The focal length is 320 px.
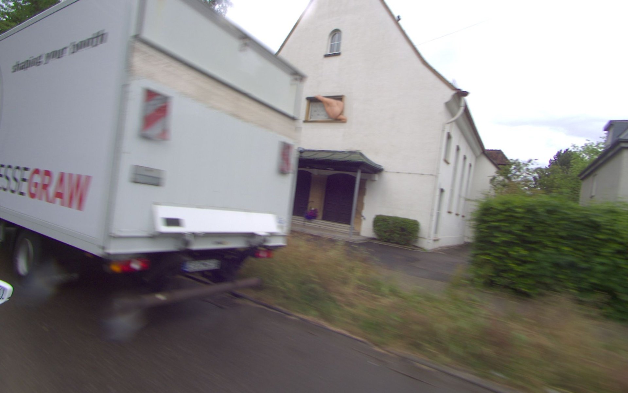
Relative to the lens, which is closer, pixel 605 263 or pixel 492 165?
pixel 605 263

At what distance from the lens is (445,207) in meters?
16.2

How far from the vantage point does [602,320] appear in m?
5.93

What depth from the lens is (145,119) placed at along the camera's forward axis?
2.85 metres

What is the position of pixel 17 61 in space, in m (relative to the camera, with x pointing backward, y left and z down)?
(-4.30, 3.96, -1.84)

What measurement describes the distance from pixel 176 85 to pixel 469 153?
67.5 feet

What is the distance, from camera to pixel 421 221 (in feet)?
44.9

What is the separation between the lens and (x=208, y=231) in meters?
3.47

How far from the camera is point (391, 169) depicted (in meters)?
14.5

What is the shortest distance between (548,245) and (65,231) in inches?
326

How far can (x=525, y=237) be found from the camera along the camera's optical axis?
6.70 meters

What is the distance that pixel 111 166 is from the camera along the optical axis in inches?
110

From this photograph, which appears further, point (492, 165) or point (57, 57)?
point (492, 165)

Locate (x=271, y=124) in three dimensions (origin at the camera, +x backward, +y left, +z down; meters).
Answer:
(-4.35, 0.60, -1.04)

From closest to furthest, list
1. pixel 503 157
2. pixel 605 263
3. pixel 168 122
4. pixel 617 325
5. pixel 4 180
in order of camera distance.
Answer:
pixel 168 122 < pixel 4 180 < pixel 617 325 < pixel 605 263 < pixel 503 157

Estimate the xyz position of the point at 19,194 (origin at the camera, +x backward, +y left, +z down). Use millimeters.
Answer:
(-3898, 3569, -132)

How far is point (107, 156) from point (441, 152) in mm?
13197

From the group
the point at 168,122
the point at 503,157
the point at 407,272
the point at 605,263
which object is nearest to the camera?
the point at 168,122

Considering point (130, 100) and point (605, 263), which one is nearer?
point (130, 100)

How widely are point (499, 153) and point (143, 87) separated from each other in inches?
1212

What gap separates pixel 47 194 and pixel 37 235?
94 cm

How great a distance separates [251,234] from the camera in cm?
413

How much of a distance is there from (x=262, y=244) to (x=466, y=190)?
21326 millimetres
